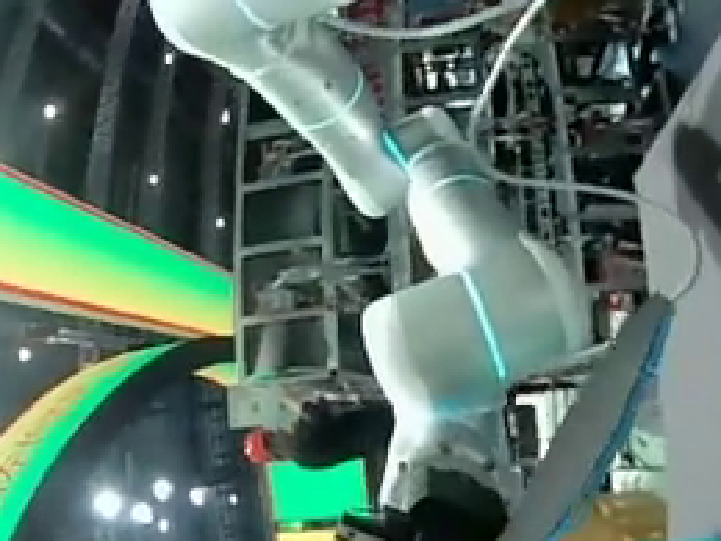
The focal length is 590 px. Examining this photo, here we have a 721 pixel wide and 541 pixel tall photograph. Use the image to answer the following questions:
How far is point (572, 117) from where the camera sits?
2521 mm

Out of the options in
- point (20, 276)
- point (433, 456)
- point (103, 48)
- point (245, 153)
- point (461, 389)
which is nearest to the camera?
point (433, 456)

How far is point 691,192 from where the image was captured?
70.7cm

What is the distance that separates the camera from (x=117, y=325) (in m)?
5.557

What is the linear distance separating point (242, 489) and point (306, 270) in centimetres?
482.2

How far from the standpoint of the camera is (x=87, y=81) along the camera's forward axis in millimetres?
5095

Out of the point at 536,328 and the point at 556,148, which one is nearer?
the point at 536,328

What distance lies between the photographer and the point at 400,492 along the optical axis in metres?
0.360

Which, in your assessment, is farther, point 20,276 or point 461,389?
point 20,276

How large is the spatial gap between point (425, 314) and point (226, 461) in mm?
6568

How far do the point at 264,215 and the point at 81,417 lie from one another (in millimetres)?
3330

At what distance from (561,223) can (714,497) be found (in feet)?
6.182

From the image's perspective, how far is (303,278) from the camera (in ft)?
8.208

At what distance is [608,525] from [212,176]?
549.3 cm

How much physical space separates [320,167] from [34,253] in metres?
2.880

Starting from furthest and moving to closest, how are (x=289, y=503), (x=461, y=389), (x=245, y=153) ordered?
(x=289, y=503) > (x=245, y=153) > (x=461, y=389)

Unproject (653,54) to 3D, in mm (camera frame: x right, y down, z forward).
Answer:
(1373, -1173, 2582)

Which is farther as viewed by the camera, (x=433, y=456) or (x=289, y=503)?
(x=289, y=503)

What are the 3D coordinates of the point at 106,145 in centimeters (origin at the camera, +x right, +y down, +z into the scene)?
(-248.5, -129.1, 525.3)

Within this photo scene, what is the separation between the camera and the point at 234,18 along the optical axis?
45.4cm

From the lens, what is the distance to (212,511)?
20.510 feet

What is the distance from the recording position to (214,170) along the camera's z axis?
21.537 feet

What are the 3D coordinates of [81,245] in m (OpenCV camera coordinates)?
(-2.368, -0.322, 4.588)
